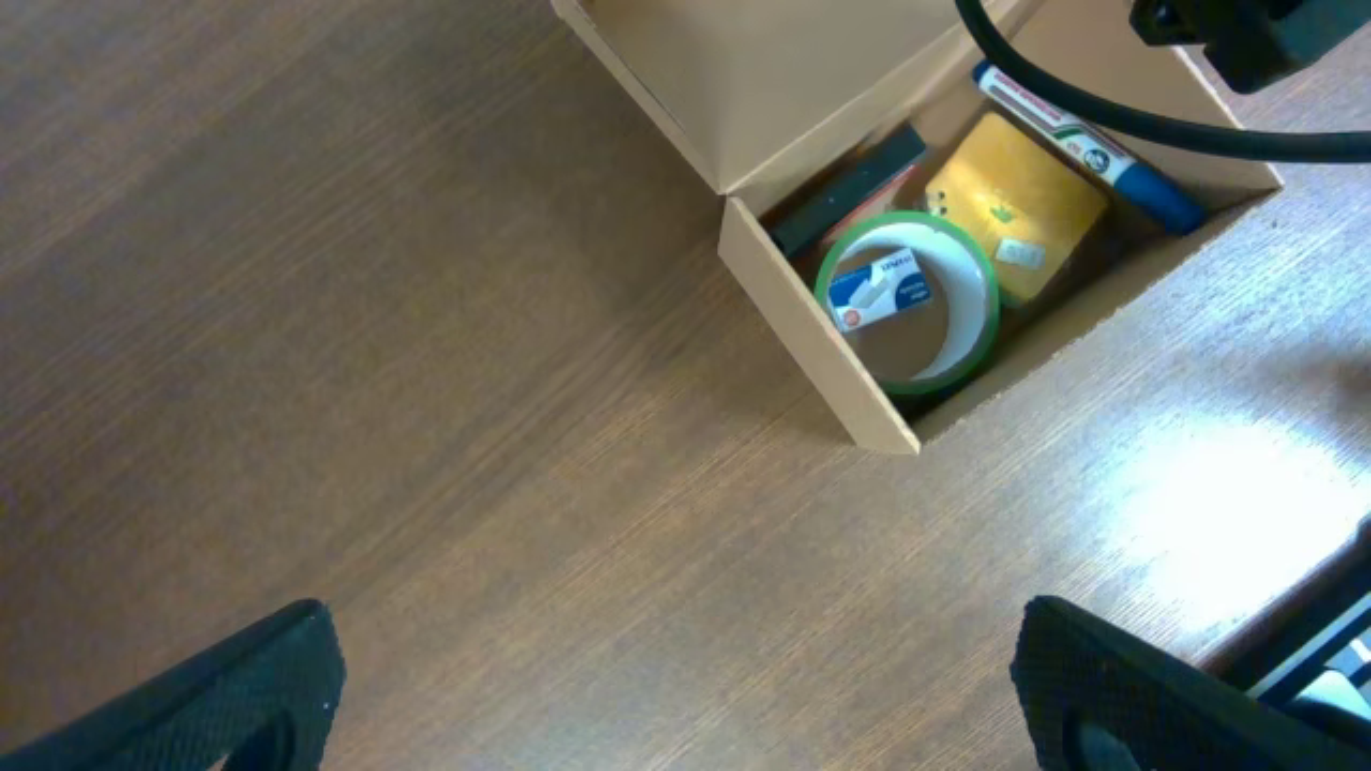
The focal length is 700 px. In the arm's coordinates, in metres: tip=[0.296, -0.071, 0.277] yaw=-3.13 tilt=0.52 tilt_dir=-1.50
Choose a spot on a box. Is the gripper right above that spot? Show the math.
Box: at (825, 352)
Spot straight below the gripper: (704, 481)
Offset right in the image: about 0.053 m
Offset up in the image: about 0.062 m
Image right, in the arm's axes = (cos(yaw), sin(yaw)) = (cos(-3.13), sin(-3.13)) = (-1.000, -0.012)
Image up, in the arm's axes = (-sin(yaw), cos(yaw)) = (0.012, -1.000)
Move = offset right * image right + offset up * image up = 0.053 * (-1.000, -0.012) + 0.062 * (0.012, -1.000) = (-0.052, -0.063) m
Goal = tip + move = (0.296, -0.071) + (-0.052, -0.063) = (0.244, -0.134) m
Length of the move = sqrt((-0.052)^2 + (-0.063)^2) = 0.082 m
Lined up (within 0.02 m)? 0.082 >= 0.02, so no
